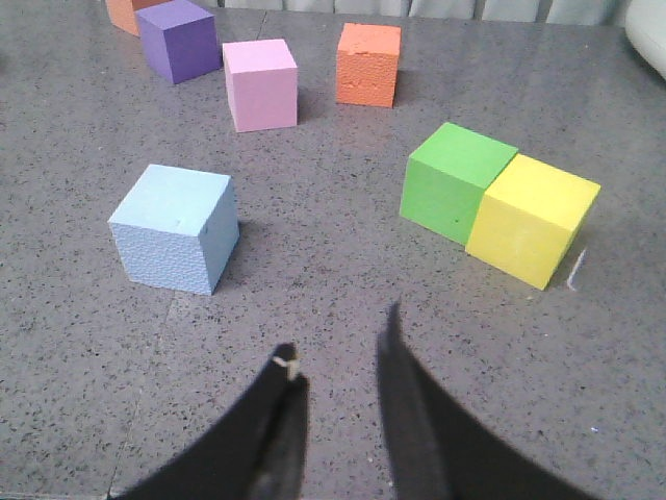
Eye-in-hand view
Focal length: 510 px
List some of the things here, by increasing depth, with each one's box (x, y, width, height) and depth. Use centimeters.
- light blue cube: [108, 165, 131, 130]; 31.8 cm
- yellow cube: [465, 154, 135, 136]; 33.8 cm
- green cube: [400, 123, 118, 122]; 36.8 cm
- pink cube: [223, 39, 75, 93]; 46.2 cm
- orange cube: [336, 23, 66, 84]; 50.0 cm
- purple cube: [136, 0, 86, 83]; 53.0 cm
- white rounded object: [625, 0, 41, 78]; 58.2 cm

